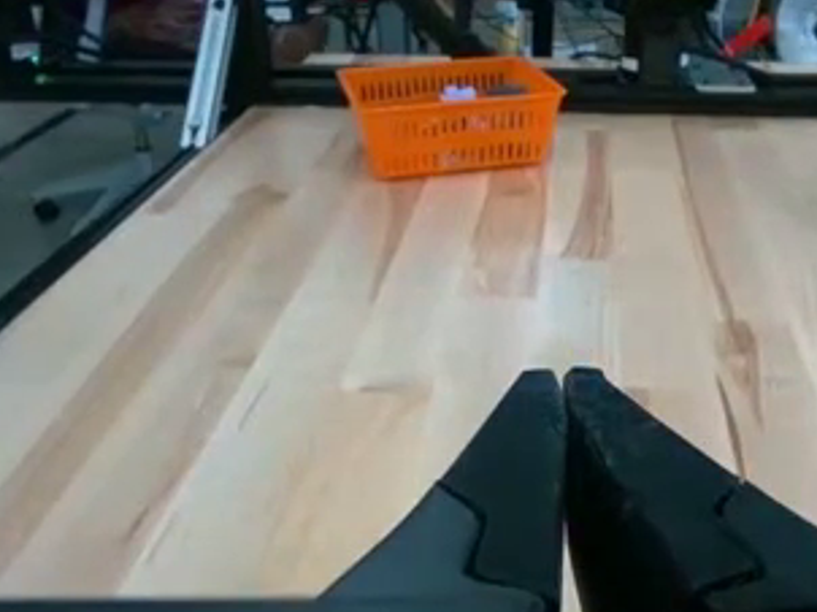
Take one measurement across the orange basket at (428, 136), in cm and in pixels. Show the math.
Physical size: about 14.2 cm
Edge pixels: (359, 124), (558, 108)
Apparent size = sqrt((558 - 359)^2 + (124 - 108)^2) = 200 px
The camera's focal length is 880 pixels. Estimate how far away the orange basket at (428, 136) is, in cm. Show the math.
Depth = focal length * physical size / apparent size = 880 * 14.2 / 200 = 62.5 cm
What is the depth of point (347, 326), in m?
0.454
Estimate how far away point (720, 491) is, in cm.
7.3
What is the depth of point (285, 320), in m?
0.460
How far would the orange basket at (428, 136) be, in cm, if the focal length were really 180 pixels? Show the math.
Depth = focal length * physical size / apparent size = 180 * 14.2 / 200 = 12.8 cm
